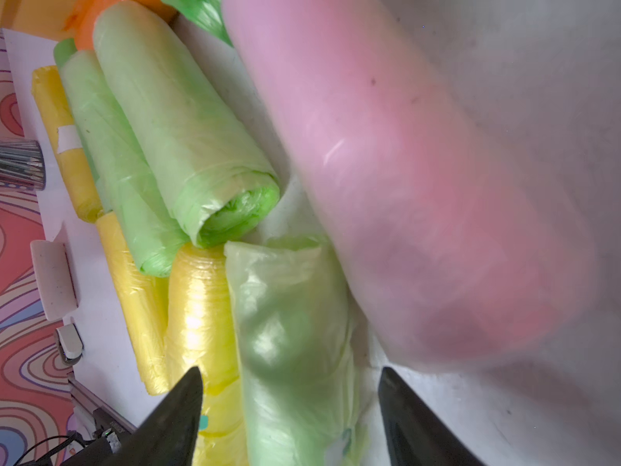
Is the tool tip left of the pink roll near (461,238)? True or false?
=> true
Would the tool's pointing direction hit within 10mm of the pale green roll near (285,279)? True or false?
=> false
